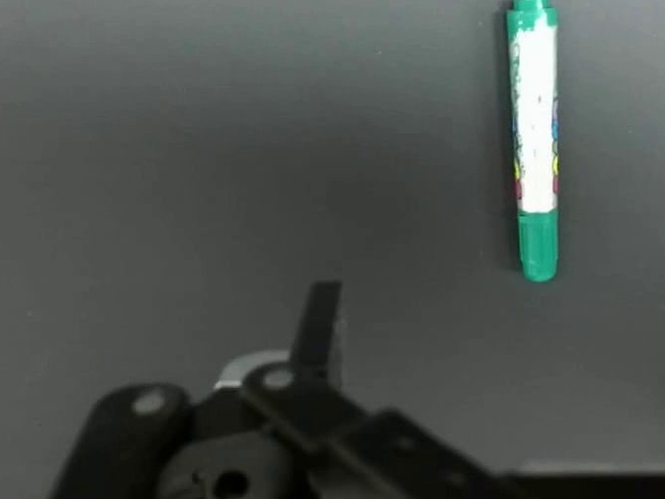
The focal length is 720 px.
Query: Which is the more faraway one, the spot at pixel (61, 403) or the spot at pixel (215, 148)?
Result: The spot at pixel (61, 403).
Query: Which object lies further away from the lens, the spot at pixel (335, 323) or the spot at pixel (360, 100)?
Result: The spot at pixel (360, 100).
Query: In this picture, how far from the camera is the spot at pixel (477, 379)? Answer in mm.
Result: 346 mm.
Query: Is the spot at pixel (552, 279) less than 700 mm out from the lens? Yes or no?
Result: Yes.
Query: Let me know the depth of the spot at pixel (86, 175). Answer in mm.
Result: 328 mm.
